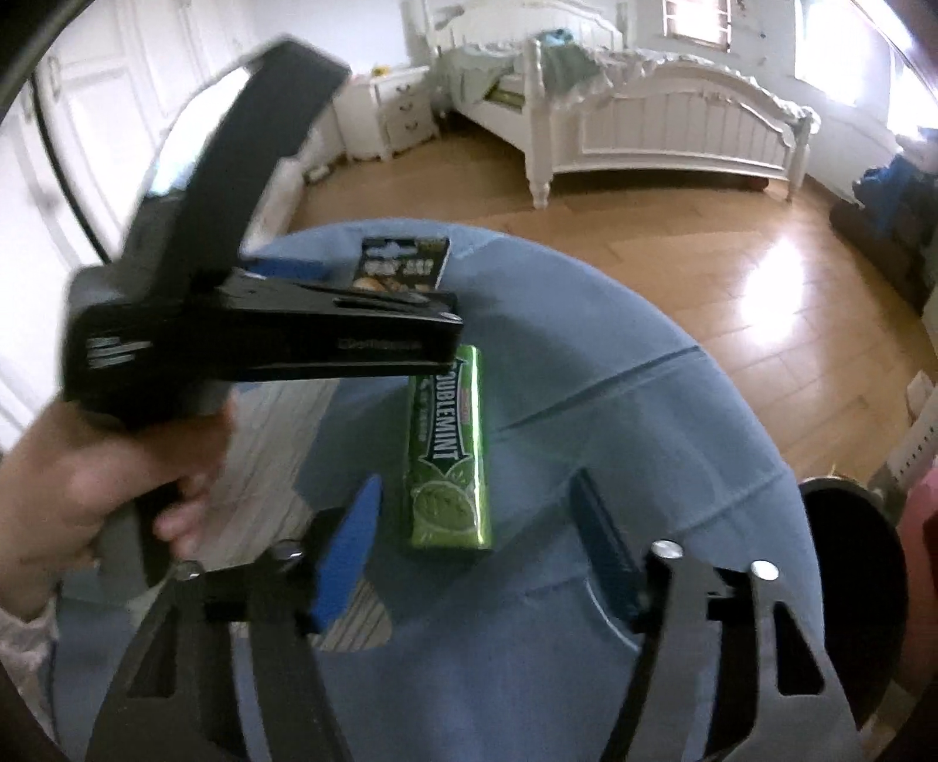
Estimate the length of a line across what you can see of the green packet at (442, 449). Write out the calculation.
Physical size ~ 2.6 cm
Edge pixels: (407, 452), (482, 447)
Size in the image = sqrt((482 - 407)**2 + (452 - 447)**2) = 75 px
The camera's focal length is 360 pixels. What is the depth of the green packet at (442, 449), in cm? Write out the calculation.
Depth = focal length * physical size / size in the image = 360 * 2.6 / 75 = 12.5 cm
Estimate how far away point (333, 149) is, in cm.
194.5
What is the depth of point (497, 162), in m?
1.69
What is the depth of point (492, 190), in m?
1.48
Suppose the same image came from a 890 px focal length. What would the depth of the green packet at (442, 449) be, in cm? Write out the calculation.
Depth = focal length * physical size / size in the image = 890 * 2.6 / 75 = 30.9 cm
